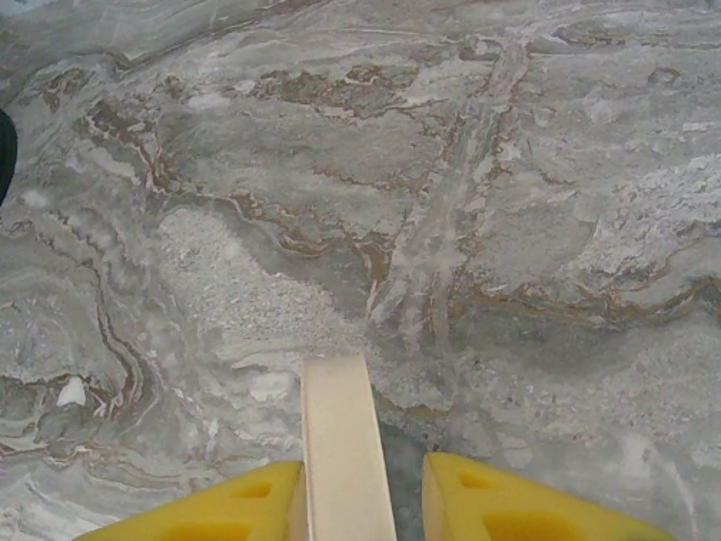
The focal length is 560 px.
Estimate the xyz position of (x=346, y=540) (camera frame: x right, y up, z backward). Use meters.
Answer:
(-0.004, -0.070, -0.144)

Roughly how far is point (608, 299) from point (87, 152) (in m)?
0.384

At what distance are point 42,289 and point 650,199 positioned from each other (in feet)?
1.237

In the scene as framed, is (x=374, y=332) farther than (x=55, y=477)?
No

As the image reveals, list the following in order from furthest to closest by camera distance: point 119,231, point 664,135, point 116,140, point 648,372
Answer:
1. point 116,140
2. point 119,231
3. point 664,135
4. point 648,372

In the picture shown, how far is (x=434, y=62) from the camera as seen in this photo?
349mm

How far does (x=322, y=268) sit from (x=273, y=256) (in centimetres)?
3.3

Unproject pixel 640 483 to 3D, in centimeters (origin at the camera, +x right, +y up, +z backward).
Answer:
(10.9, -8.3, -21.6)

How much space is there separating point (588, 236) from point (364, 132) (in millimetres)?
148

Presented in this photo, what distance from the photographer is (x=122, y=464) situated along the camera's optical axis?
0.298 m

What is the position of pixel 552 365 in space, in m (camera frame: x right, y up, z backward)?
(0.085, -0.042, -0.246)

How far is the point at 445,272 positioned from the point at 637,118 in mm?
127

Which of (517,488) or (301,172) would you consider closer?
(517,488)

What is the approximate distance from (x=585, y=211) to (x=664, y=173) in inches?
1.58

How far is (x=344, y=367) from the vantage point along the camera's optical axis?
17.6 centimetres

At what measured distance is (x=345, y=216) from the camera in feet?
1.049

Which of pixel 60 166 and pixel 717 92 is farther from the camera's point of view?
pixel 60 166

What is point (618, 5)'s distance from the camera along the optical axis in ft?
1.050

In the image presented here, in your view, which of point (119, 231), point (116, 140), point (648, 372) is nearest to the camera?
point (648, 372)

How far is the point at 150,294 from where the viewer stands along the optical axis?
0.344m

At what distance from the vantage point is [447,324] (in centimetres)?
27.1

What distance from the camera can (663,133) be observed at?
27.6cm

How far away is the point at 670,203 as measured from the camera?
0.260 meters
